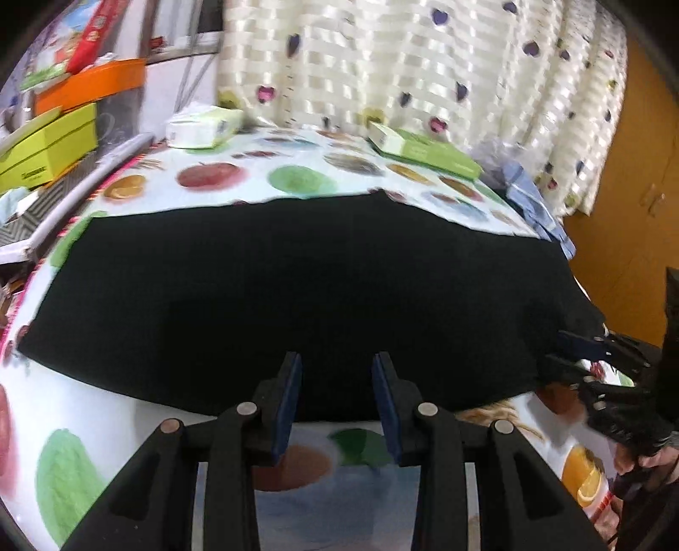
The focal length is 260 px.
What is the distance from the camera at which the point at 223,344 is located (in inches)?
5.30

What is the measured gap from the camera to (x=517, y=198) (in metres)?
0.516

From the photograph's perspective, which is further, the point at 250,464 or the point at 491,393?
the point at 491,393

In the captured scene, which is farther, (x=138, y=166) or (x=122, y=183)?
(x=138, y=166)

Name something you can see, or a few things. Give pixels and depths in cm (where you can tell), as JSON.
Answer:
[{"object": "black pants", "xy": [296, 288], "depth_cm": 17.2}, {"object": "tabletop", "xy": [84, 424]}]

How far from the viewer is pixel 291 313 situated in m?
0.158

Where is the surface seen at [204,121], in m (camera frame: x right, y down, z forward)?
(-0.207, -0.271, 0.311)

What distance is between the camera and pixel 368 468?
0.353 feet

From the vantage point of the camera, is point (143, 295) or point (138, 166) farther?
point (138, 166)

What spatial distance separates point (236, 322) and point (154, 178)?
0.871ft

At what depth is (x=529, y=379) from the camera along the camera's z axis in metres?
0.153

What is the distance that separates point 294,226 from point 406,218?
0.395ft

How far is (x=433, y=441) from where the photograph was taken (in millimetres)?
61

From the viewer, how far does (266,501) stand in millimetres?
88

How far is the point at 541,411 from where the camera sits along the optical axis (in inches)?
5.49

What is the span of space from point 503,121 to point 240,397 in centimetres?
88.6

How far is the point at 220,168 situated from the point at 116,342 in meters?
0.263

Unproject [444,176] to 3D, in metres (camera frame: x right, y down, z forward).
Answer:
(0.223, -0.237, 0.463)
